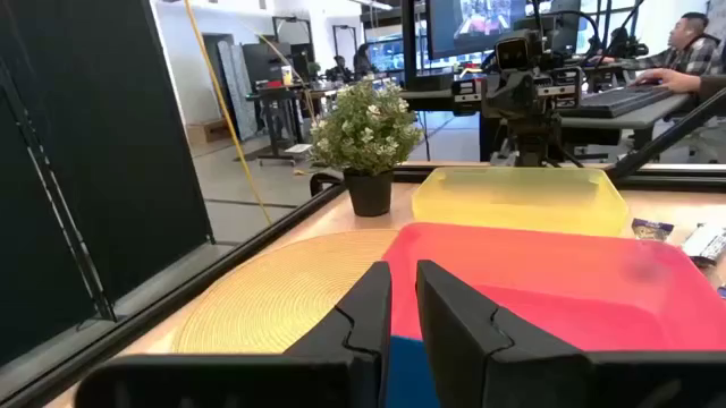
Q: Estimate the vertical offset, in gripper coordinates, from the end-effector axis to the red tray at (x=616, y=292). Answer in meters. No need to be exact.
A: Shift 0.14 meters down.
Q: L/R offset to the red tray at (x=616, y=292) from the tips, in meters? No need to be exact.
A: Probably 0.23 meters to the right.
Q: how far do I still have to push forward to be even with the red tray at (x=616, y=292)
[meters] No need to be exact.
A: Estimated 0.21 meters.
